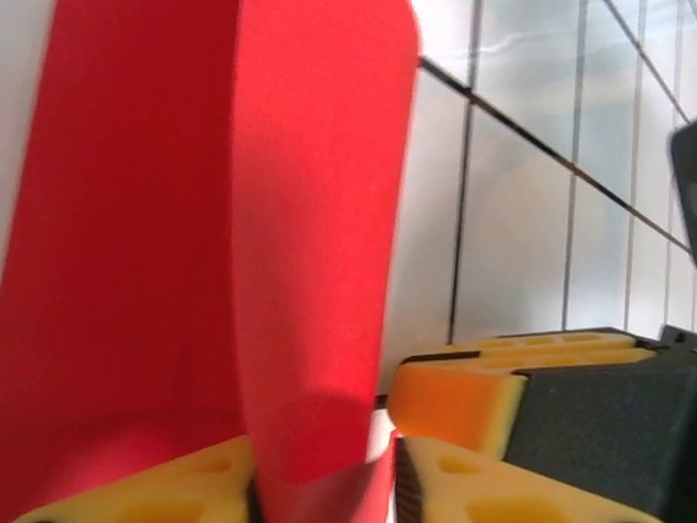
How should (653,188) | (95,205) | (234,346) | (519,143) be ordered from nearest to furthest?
(95,205), (234,346), (519,143), (653,188)

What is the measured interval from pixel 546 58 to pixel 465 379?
0.550 feet

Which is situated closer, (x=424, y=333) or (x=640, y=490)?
(x=640, y=490)

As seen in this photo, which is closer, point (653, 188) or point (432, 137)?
point (432, 137)

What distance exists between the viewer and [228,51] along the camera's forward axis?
11.6cm

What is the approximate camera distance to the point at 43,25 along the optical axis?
8.8 centimetres

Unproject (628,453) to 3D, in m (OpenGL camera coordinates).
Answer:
(0.059, -0.040, -0.122)

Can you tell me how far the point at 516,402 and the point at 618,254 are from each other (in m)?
0.234

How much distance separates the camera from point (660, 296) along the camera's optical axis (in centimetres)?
40.4

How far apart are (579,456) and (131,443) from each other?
0.301ft

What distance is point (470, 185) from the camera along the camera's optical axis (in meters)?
0.194

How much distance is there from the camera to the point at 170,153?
10.7cm

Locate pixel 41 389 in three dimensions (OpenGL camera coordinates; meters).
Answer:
(-0.049, -0.021, -0.090)

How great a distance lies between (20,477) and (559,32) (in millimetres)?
259

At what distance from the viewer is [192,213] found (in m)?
0.111

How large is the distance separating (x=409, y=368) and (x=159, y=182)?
8.0 cm

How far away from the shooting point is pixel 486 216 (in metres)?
0.203

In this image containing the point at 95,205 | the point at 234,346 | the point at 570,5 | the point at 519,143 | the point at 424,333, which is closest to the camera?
the point at 95,205

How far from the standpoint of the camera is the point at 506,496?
0.234 feet

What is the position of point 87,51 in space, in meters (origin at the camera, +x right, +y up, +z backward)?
(-0.044, 0.036, -0.094)

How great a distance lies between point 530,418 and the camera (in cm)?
12.5

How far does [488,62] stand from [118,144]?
0.147 meters
